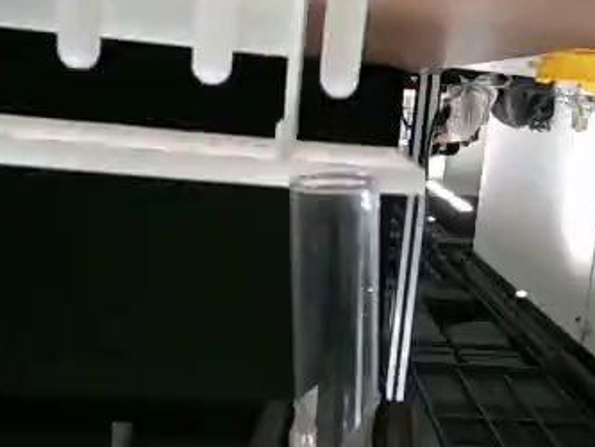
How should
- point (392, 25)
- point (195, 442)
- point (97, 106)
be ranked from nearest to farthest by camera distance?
point (392, 25)
point (97, 106)
point (195, 442)

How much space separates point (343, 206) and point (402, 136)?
1.30 meters

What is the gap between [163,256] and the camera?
1.43 meters

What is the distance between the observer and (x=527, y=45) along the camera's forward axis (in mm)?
694

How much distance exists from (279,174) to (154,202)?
127.5 centimetres

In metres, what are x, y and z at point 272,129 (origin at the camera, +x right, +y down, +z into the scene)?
(-0.047, -0.187, 1.398)

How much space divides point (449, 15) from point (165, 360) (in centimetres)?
109.8

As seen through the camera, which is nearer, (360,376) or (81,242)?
(360,376)

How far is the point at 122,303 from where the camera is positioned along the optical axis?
144.5 cm

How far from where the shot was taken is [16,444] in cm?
149.5

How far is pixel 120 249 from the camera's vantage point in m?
1.43

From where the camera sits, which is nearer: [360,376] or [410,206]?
[360,376]

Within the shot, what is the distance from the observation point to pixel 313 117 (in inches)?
54.86

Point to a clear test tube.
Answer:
(333,365)

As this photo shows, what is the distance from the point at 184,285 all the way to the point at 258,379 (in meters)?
0.25

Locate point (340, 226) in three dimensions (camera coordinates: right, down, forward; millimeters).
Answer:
(9, 1, 135)

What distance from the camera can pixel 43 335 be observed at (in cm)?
145.2

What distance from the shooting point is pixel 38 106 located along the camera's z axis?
1.37 m
